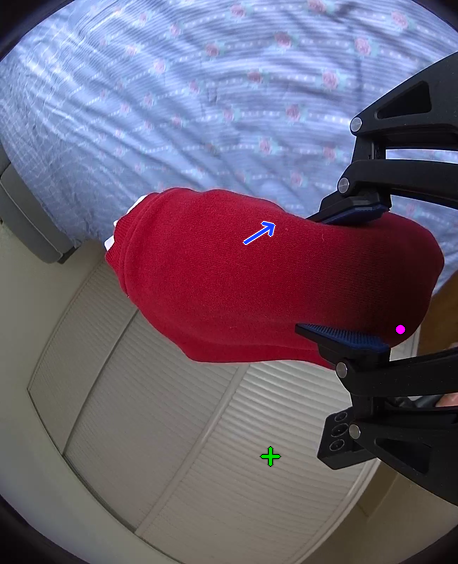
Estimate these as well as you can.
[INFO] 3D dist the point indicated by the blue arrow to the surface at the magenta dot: 3.2 inches
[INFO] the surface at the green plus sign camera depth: 31.4 inches
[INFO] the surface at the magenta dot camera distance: 3.3 inches
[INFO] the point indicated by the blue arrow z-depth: 3.7 inches
